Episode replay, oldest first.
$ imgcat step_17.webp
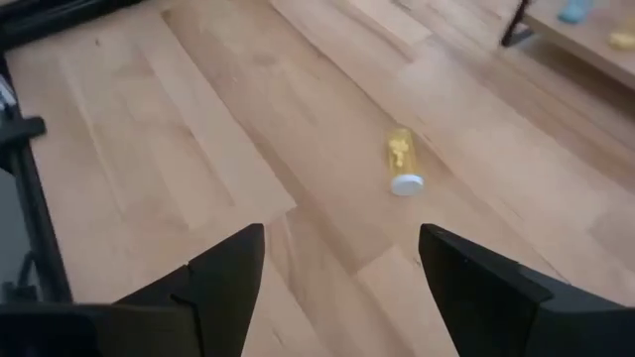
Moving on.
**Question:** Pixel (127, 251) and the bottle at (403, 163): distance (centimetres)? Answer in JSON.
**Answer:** {"estimate_cm": 26.4}

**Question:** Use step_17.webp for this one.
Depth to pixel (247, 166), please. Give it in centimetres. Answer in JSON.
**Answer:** {"estimate_cm": 31.8}

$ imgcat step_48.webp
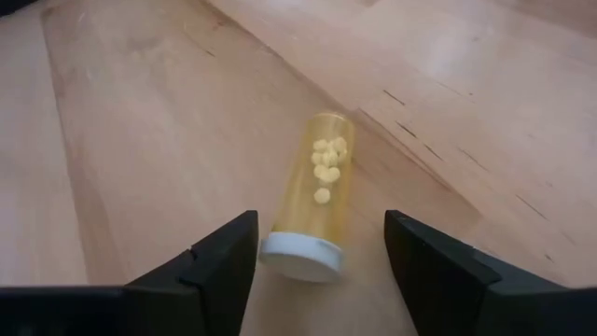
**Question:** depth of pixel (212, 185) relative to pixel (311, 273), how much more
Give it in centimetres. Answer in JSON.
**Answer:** {"estimate_cm": 5.0}

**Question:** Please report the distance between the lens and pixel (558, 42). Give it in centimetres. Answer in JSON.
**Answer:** {"estimate_cm": 14.5}

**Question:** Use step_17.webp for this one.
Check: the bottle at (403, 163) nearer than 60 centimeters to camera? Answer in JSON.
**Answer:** {"estimate": true}

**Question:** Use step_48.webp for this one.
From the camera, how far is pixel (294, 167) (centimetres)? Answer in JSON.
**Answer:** {"estimate_cm": 13.1}

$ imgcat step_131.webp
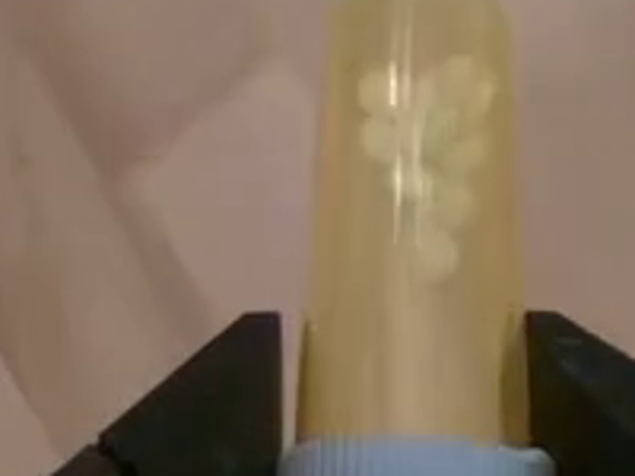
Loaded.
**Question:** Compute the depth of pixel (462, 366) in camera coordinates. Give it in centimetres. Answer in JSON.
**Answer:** {"estimate_cm": 9.2}

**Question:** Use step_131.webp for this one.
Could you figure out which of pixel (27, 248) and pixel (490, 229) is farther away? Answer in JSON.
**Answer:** {"estimate": "pixel (27, 248)"}

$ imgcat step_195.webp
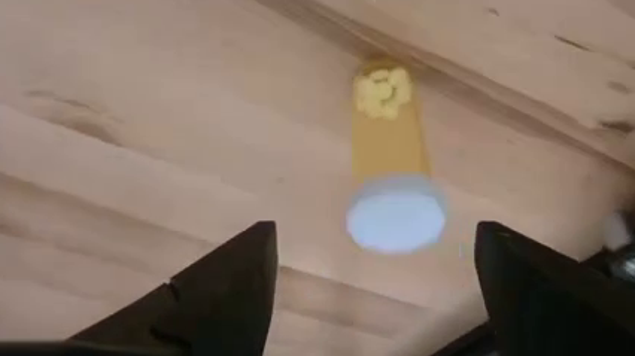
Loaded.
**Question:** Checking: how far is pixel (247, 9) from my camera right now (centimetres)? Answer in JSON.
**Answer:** {"estimate_cm": 15.2}

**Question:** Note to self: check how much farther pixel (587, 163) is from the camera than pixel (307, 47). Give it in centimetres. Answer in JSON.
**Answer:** {"estimate_cm": 3.3}

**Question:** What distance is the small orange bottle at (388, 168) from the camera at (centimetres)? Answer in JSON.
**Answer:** {"estimate_cm": 12.8}

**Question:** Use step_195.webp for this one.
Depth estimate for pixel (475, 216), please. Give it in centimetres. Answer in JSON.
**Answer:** {"estimate_cm": 22.4}

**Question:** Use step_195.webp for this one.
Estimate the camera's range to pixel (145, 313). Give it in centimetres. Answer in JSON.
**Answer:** {"estimate_cm": 6.6}

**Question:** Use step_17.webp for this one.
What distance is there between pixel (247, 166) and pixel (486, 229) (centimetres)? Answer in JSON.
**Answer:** {"estimate_cm": 22.6}

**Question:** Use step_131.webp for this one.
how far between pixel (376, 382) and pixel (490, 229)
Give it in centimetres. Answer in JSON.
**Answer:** {"estimate_cm": 2.1}

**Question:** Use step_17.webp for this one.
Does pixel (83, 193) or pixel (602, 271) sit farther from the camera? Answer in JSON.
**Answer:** {"estimate": "pixel (83, 193)"}

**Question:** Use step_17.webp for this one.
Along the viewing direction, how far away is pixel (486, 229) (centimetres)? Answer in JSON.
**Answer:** {"estimate_cm": 27.6}

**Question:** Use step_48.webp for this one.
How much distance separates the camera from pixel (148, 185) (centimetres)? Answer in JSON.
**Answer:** {"estimate_cm": 15.1}

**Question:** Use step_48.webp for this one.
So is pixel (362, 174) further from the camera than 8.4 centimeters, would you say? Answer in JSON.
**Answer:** {"estimate": true}

